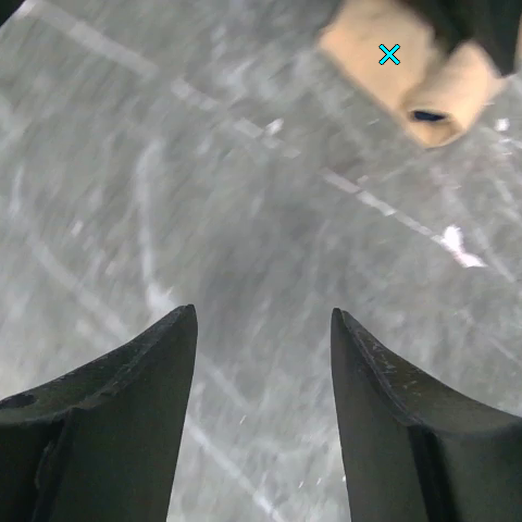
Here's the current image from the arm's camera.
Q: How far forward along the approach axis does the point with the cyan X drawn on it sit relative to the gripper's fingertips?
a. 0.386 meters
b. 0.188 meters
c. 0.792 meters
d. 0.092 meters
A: b
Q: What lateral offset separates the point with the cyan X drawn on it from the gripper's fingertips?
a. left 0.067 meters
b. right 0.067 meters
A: b
